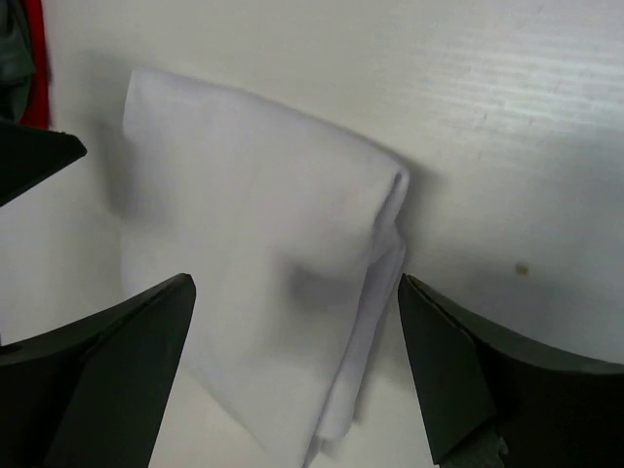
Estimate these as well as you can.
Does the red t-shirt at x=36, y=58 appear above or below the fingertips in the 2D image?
In the 2D image, the red t-shirt at x=36, y=58 is above the fingertips.
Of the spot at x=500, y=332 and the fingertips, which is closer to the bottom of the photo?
The spot at x=500, y=332 is nearer the bottom of the photo than the fingertips.
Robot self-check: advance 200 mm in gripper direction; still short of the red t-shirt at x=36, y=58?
yes
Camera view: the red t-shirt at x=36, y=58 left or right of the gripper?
It's left for the red t-shirt at x=36, y=58.
